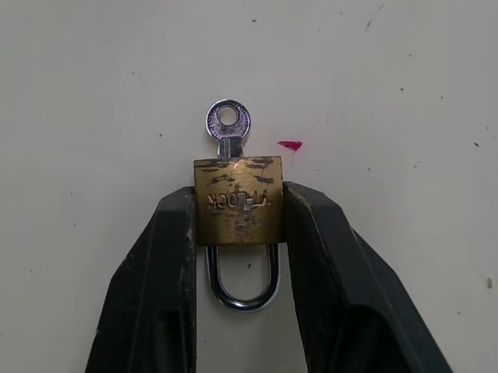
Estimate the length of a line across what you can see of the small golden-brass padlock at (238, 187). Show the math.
Physical size ≈ 2.2 cm
Endpoints: (238, 158), (239, 243)
Apparent size = √((239 − 238)² + (243 − 158)²) = 85 px
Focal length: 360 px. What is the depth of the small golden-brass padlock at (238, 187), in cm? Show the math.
Distance = focal length × physical size / apparent size = 360 × 2.2 / 85 = 9.3 cm
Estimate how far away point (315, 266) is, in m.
0.070
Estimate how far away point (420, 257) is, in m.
0.108
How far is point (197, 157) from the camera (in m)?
0.111
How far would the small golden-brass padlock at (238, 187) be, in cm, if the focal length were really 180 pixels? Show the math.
Distance = focal length × physical size / apparent size = 180 × 2.2 / 85 = 4.7 cm
